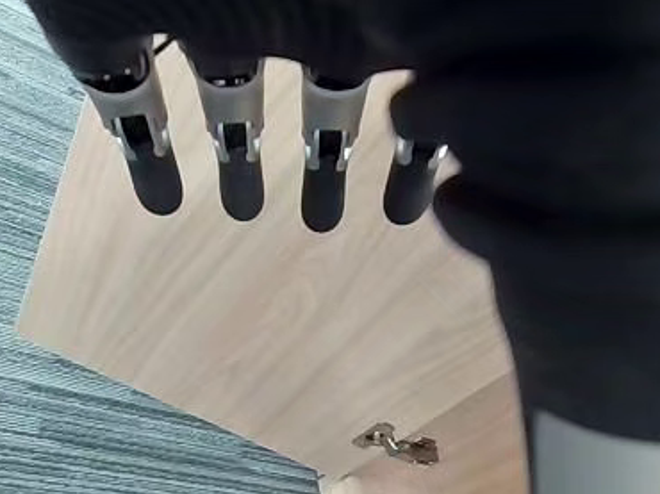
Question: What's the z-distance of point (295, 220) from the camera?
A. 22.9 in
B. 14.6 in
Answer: B. 14.6 in

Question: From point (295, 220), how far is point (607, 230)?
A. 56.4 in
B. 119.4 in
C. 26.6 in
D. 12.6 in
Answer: D. 12.6 in

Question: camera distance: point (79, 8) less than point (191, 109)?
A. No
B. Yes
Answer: B. Yes

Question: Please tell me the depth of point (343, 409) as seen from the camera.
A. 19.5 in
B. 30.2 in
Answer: A. 19.5 in

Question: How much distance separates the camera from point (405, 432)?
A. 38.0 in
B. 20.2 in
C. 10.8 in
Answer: B. 20.2 in

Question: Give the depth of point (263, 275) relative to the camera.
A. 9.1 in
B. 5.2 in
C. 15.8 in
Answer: C. 15.8 in

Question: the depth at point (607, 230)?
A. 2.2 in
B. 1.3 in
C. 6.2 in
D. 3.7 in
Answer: A. 2.2 in

